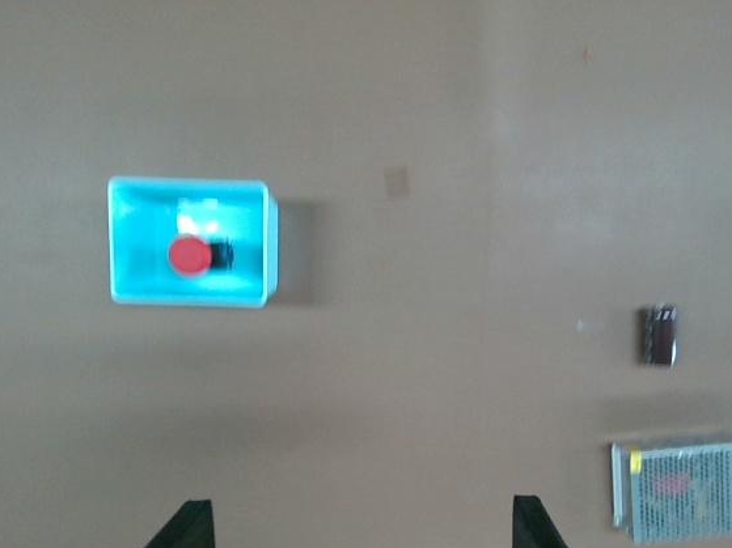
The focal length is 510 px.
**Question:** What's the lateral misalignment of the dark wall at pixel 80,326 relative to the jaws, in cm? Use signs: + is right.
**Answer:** Not visible

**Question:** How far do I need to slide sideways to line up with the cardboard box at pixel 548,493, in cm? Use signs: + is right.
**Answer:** Not visible

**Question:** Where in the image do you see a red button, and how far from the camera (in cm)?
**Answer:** 189,258, 44.8cm

